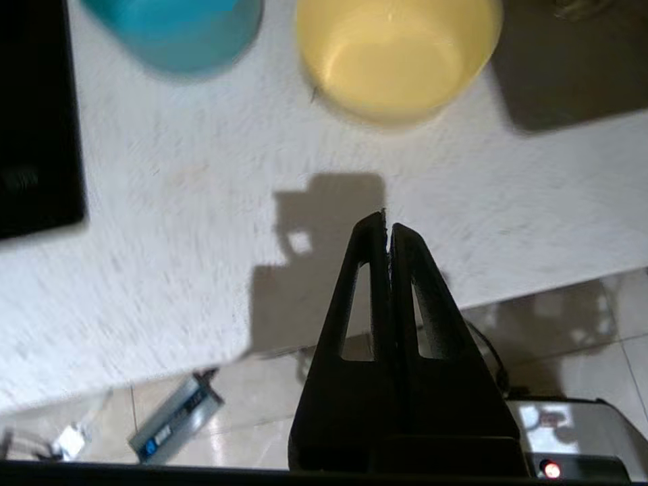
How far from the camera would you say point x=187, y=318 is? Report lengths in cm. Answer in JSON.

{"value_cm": 30}

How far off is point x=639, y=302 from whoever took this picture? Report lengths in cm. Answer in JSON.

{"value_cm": 107}

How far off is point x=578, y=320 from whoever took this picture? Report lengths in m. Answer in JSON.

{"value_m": 1.08}

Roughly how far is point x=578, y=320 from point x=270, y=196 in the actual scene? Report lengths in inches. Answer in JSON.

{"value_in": 42}

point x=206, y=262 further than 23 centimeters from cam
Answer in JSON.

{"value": true}

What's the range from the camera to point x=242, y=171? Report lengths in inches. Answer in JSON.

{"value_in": 12}

